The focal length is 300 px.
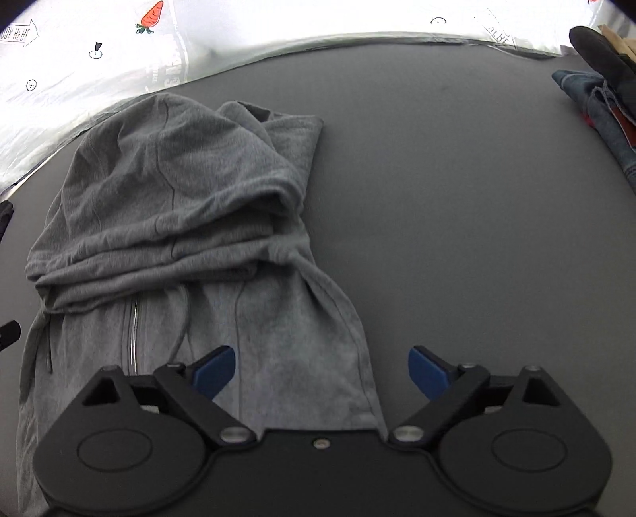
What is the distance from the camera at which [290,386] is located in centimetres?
15.7

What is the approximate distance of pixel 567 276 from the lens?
0.17 meters

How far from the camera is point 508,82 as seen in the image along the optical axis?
30.5cm

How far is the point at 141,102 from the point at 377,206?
24.0 centimetres

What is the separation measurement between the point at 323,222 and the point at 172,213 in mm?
110

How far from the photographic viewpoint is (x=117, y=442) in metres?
0.04

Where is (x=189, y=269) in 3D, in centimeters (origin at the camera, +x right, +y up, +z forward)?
(-8.9, 0.4, 18.1)

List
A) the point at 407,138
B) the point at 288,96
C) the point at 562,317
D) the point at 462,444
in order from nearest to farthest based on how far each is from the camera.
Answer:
the point at 462,444 < the point at 562,317 < the point at 407,138 < the point at 288,96

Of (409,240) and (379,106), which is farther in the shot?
(379,106)

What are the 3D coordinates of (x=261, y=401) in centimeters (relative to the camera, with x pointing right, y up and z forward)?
(-3.5, -7.2, 15.5)

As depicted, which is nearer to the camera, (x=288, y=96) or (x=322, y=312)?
(x=322, y=312)

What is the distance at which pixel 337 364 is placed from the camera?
0.15 metres

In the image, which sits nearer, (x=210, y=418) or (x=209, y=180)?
(x=210, y=418)

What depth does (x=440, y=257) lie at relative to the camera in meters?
0.19

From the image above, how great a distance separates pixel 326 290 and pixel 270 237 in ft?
0.17

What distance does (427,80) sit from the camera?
307 millimetres

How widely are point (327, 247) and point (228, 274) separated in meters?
0.07

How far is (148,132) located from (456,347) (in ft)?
0.93

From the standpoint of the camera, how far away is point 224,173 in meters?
0.20

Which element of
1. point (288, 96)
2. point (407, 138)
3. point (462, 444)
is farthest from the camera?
point (288, 96)

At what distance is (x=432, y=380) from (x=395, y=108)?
28.5cm

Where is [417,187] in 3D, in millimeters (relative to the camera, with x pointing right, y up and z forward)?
(75, 71, 223)

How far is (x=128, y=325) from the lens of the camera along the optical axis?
0.629ft
